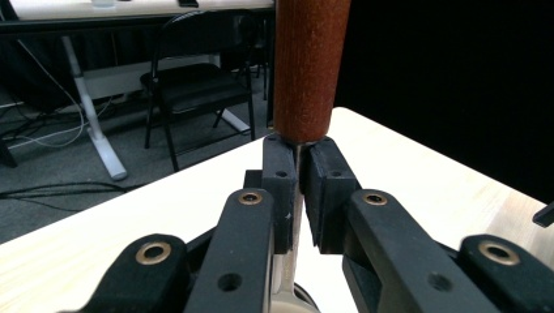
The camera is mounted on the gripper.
What's the distance to the handle at [311, 64] from the camera position? Tell me briefly. 8 cm or so.
the depth at the point at [71, 200]? Tell me briefly. About 131 cm from the camera.
From where this photo was taken, how far away is the point at [187, 201]? Tell me briefly. Roughly 45 cm from the viewpoint.
What's the camera's distance to the point at [28, 65]? Tell me briefly. 165 cm.
how far between the point at [71, 200] and the handle at [311, 64]
Tell me briefly. Around 158 cm, point to point.
Is the point at [388, 63] nearer the camera than the point at [18, 56] is? (Y/N) Y
